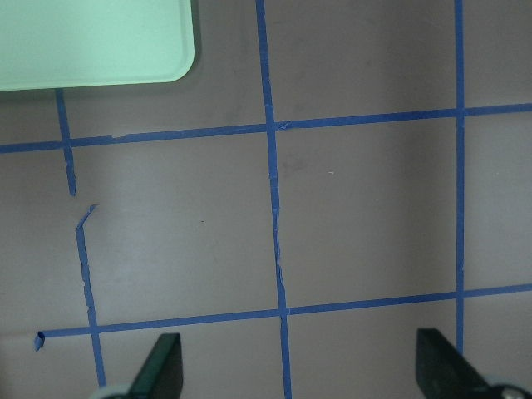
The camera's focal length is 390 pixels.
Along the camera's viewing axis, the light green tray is 432 mm out.
